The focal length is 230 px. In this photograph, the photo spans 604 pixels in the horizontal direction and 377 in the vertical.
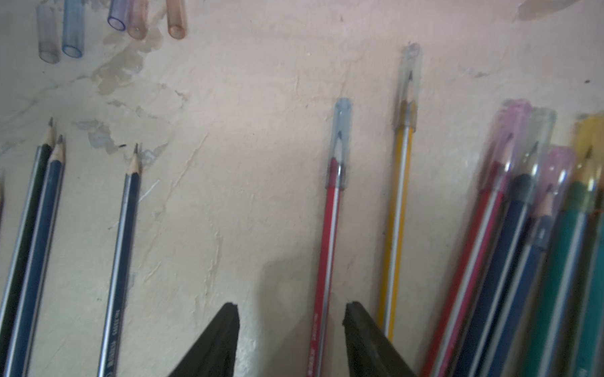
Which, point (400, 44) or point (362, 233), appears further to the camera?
point (400, 44)

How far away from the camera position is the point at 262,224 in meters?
0.121

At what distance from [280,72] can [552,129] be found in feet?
0.465

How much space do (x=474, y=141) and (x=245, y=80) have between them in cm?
13.2

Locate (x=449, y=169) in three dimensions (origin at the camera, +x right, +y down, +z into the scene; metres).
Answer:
(0.075, -0.009, 0.119)

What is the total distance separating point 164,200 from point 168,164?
0.068 feet

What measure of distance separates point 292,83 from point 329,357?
138 millimetres

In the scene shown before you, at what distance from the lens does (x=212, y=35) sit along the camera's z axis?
0.150 metres

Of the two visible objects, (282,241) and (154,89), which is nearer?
(282,241)

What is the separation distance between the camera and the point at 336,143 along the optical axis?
0.414ft

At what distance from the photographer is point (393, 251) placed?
110mm

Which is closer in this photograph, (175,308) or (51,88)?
(175,308)

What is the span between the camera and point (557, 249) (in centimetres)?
10.4

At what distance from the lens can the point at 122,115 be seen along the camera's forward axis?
14.3 centimetres

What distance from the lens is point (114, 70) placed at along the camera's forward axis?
5.98 inches

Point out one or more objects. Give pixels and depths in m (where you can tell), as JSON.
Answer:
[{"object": "bluish cover", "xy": [341, 131], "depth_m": 0.128}, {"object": "red pencil", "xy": [329, 235], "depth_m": 0.114}, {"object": "yellow pencil", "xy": [397, 235], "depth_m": 0.111}, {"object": "clear cover", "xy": [409, 79]}]

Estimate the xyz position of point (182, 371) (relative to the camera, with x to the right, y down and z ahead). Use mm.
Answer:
(-33, 47, 60)

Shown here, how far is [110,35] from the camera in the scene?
15.9 centimetres
